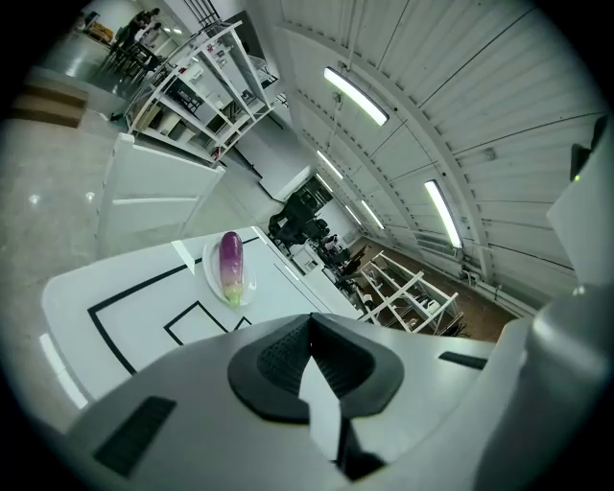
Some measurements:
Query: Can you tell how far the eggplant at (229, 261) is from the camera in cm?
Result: 23 centimetres.
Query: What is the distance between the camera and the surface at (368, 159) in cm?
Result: 285 centimetres.
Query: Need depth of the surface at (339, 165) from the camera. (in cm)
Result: 417 centimetres.
